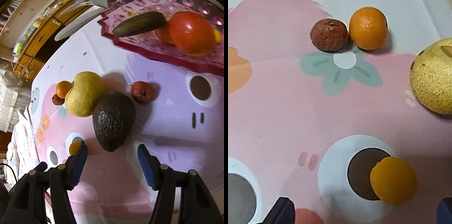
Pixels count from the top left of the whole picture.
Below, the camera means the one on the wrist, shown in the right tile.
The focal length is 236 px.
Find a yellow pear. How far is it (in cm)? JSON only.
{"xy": [448, 81], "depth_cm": 16.1}
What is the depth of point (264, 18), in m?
0.19
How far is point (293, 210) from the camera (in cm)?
11.2
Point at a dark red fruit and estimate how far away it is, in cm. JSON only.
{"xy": [328, 34], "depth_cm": 18.1}
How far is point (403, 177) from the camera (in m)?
0.16
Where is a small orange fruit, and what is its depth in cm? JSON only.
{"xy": [393, 182], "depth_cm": 15.9}
